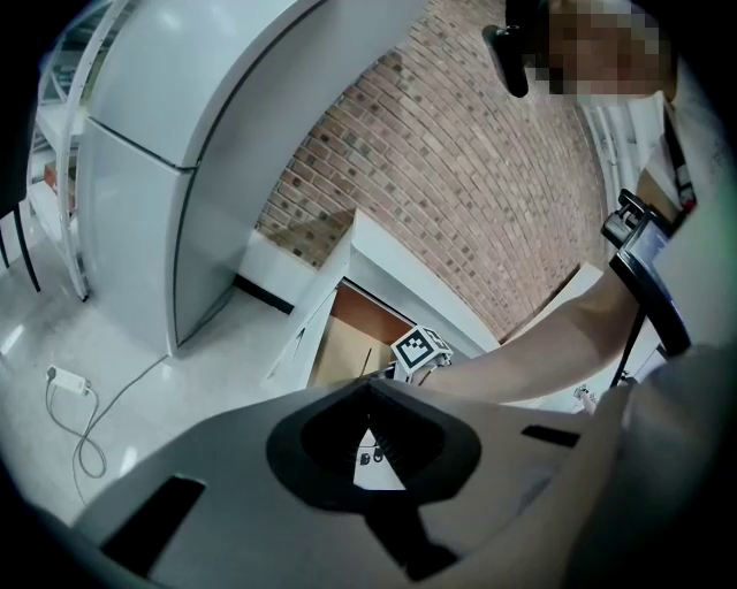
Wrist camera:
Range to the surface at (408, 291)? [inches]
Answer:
13.4 in
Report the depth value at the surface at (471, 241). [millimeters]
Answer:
918 mm
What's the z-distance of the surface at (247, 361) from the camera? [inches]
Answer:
26.3 in
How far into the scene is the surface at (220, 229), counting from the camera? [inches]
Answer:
17.1 in
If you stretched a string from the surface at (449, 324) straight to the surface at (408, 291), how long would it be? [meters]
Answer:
0.161 m
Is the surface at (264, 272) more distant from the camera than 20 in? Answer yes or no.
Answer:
Yes
